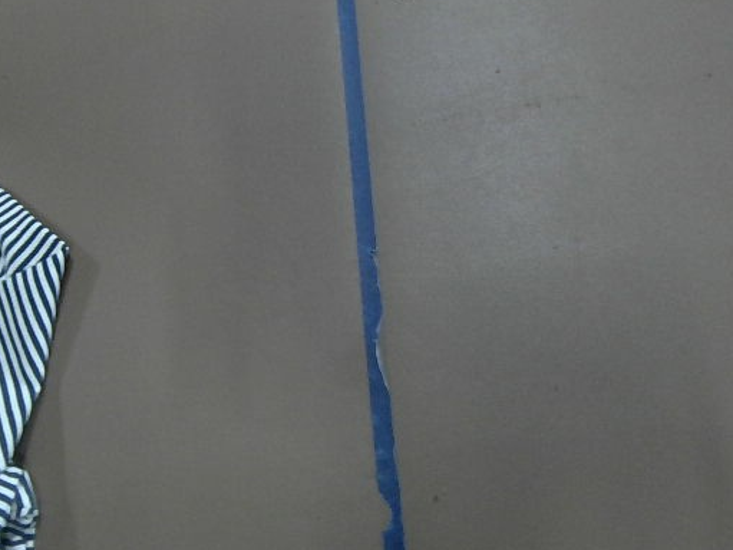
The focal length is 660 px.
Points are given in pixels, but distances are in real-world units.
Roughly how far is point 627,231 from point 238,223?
19.3 cm

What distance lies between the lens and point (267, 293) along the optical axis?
337 mm

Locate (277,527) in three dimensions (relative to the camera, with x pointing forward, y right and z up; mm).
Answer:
(304, -41, -118)

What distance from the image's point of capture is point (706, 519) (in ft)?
0.911

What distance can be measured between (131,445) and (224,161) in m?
0.158

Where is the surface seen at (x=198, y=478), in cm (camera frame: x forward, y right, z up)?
(31.6, -8.2, -9.9)

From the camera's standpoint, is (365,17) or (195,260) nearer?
(195,260)

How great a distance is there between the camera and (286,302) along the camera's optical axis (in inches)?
13.16

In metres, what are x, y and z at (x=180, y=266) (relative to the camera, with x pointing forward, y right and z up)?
(0.350, -0.100, 0.005)

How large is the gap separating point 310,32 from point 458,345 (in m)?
0.195

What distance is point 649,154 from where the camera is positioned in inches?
12.83

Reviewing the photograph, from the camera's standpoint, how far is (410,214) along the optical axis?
1.105 feet

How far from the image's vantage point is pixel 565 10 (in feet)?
1.163

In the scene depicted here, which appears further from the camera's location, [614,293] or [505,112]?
[505,112]

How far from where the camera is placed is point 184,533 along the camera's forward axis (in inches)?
12.21

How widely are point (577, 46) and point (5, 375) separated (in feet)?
1.127

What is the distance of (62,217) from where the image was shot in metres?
0.373

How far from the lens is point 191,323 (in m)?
0.340

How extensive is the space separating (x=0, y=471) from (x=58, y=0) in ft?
0.942

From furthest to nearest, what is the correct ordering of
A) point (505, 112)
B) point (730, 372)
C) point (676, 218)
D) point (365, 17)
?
1. point (365, 17)
2. point (505, 112)
3. point (676, 218)
4. point (730, 372)

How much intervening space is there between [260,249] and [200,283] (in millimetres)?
37

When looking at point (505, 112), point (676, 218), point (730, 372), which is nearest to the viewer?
point (730, 372)
